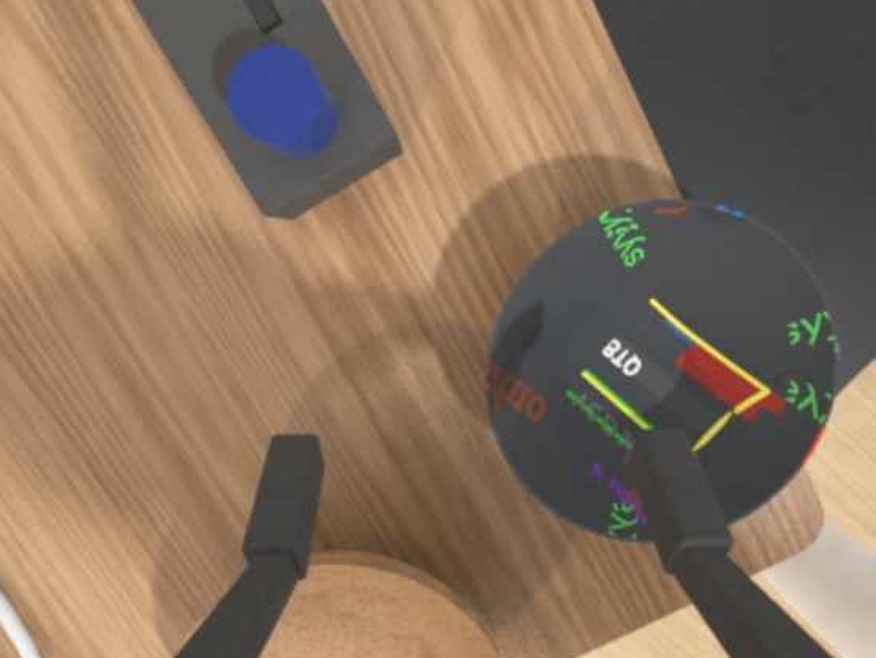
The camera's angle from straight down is 9 deg.
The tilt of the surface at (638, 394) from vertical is 90 deg.
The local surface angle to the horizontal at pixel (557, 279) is 47 deg.
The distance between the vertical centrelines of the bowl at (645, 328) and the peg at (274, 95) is 123 mm.
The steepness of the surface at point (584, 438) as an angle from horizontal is 44 deg.
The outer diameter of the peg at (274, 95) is 21 mm.
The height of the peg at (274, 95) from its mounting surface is 21 mm.
